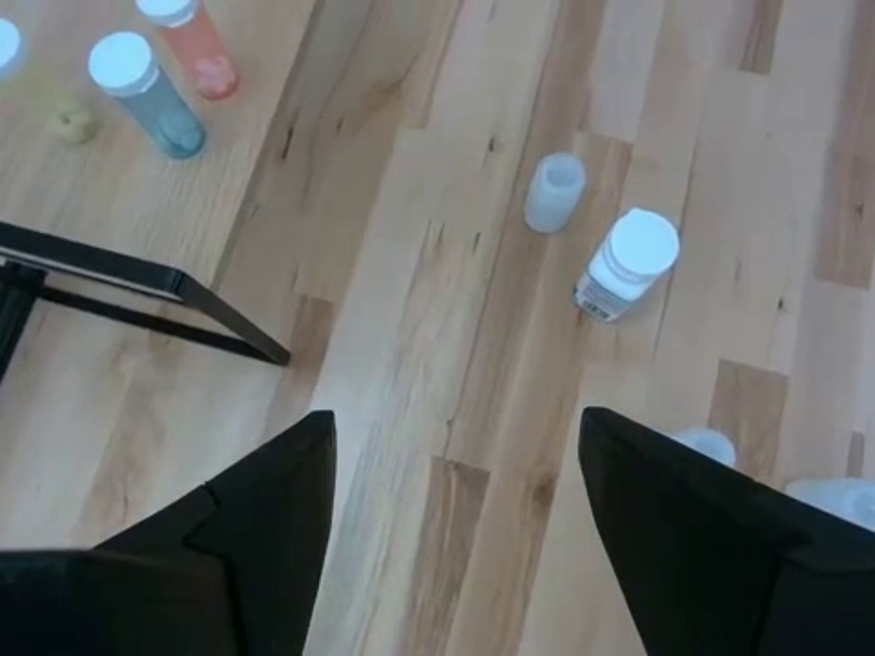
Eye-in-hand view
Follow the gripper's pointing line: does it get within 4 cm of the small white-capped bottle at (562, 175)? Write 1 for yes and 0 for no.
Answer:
0
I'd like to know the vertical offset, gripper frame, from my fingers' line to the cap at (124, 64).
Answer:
7.7 cm up.
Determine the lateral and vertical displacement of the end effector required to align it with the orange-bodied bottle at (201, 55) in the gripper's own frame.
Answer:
10.7 cm left, 8.5 cm up.
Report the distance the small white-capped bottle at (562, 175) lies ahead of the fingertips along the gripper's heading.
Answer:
29.2 cm.
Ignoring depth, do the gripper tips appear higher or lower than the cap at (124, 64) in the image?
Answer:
Lower.
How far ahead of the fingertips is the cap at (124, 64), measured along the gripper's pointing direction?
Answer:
16.7 cm.
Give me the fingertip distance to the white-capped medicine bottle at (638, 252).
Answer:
26.8 cm.
